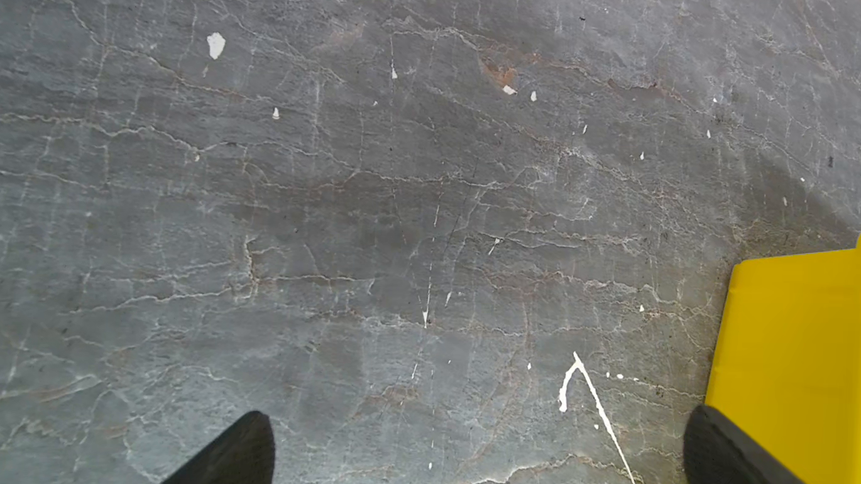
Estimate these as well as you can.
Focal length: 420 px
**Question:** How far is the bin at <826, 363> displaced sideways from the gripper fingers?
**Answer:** right by 14.6 centimeters

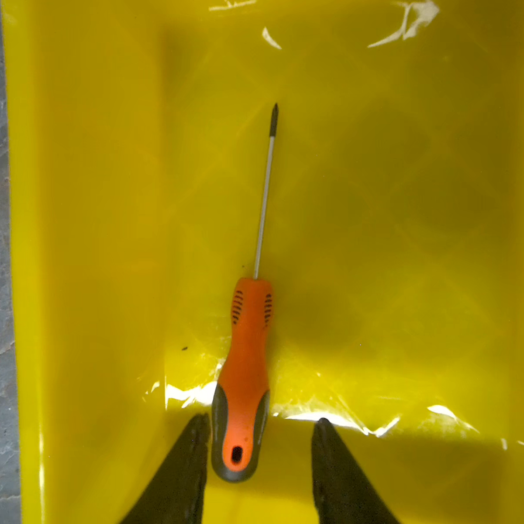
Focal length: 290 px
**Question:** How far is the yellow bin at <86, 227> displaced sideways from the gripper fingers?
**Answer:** left by 5.6 centimeters

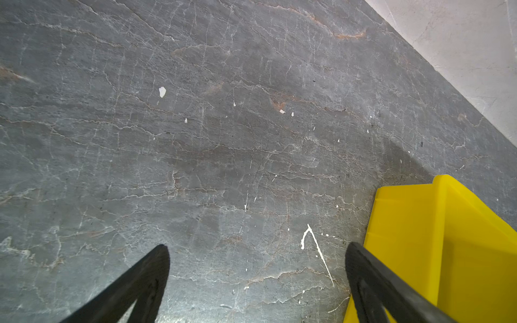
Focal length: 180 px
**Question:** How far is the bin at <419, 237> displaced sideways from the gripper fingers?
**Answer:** right by 15.4 centimeters

